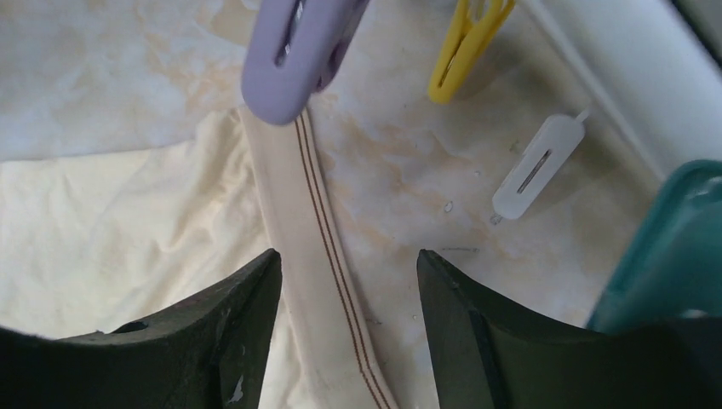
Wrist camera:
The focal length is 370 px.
* **nearer of the spot at pixel 436,81 and the spot at pixel 117,50:** the spot at pixel 436,81
* **range to the spot at pixel 546,204:** 7.2 in
* **the spot at pixel 426,219 distance from lens:** 7.4 in
* **estimated depth of the spot at pixel 188,104:** 8.3 in
* **the spot at pixel 181,76 z distance from camera:** 8.5 in
* **real distance the spot at pixel 436,81 to the spot at pixel 386,273:** 4.0 in
* **depth at the spot at pixel 386,273:** 7.3 in
